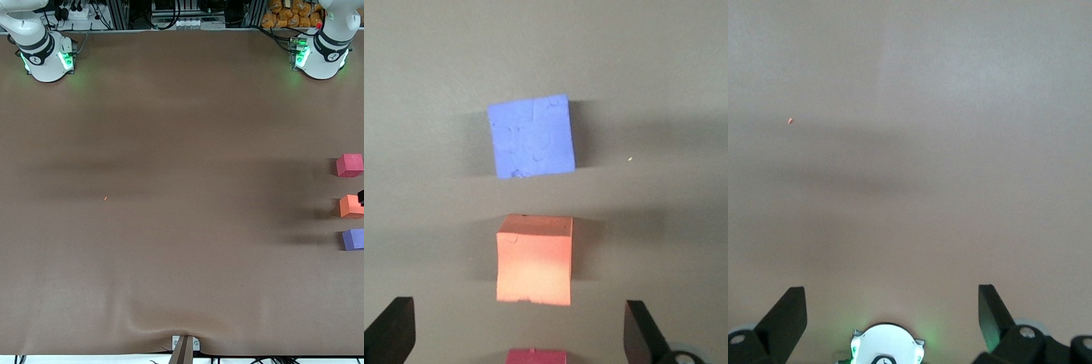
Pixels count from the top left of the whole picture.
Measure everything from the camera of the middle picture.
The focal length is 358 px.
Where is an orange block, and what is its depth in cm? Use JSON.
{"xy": [535, 260], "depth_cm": 29.3}
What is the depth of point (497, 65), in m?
0.319
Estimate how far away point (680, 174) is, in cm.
32.2
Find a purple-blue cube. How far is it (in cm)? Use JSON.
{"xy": [531, 136], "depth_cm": 26.9}
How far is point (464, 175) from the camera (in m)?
0.340
